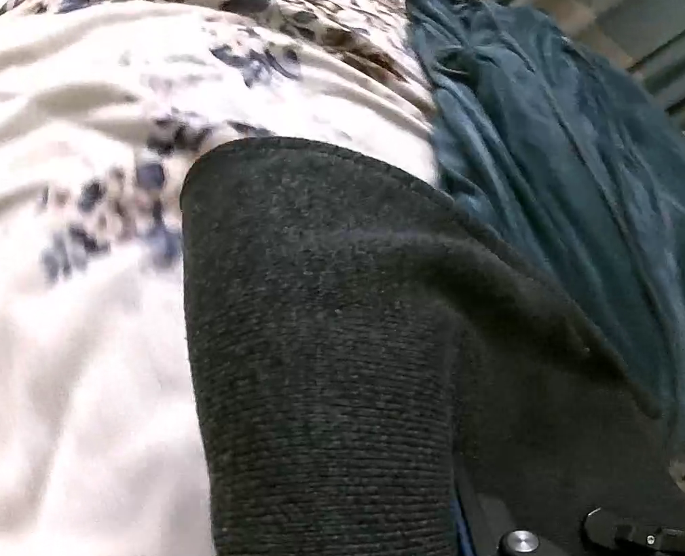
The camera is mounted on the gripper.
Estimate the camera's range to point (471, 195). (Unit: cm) 41.0 centimeters
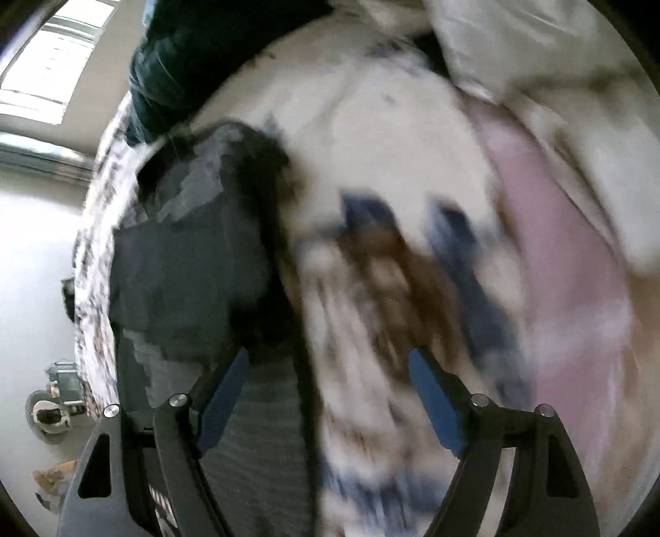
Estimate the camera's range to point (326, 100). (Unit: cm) 22.9 centimeters
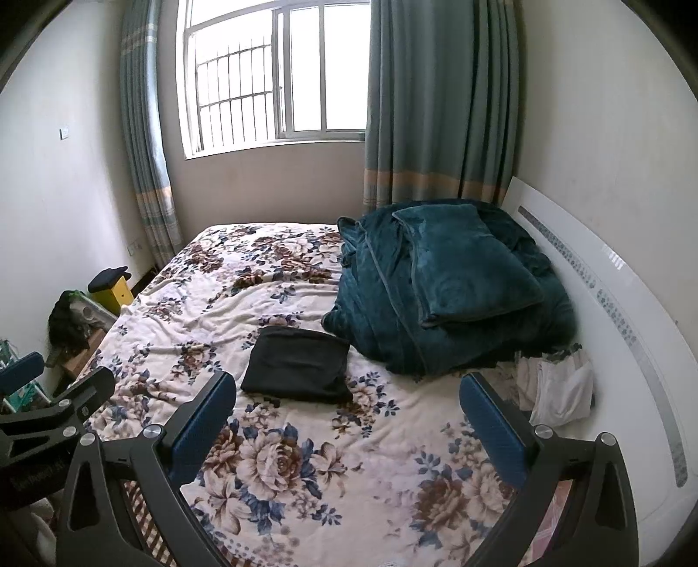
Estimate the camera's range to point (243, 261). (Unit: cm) 124.2 centimeters
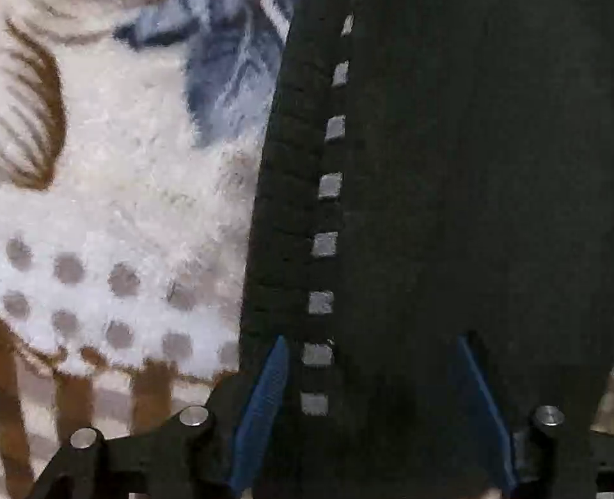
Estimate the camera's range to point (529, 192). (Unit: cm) 18.4 centimeters
